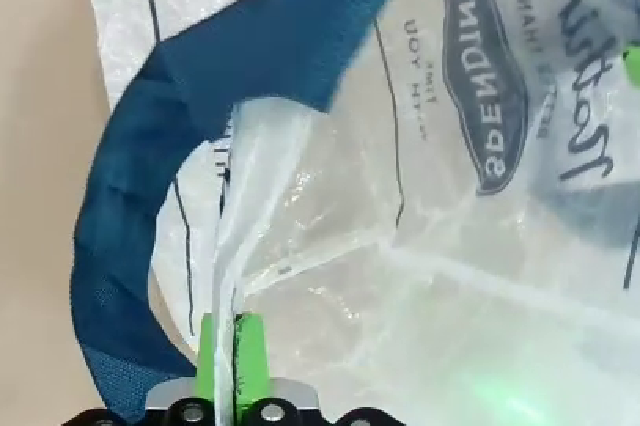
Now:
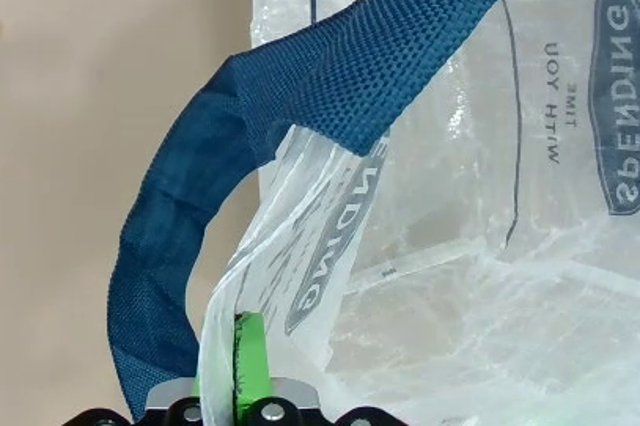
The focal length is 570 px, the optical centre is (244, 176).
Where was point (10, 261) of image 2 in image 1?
out of view
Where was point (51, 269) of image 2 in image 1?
out of view
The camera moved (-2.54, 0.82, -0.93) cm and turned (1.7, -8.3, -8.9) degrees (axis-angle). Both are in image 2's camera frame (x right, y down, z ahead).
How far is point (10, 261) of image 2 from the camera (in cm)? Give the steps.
In image 1: out of view, so can't triangulate
Depth: about 34.9 cm
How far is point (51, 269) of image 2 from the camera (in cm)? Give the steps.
In image 1: out of view, so can't triangulate
Depth: about 35.7 cm
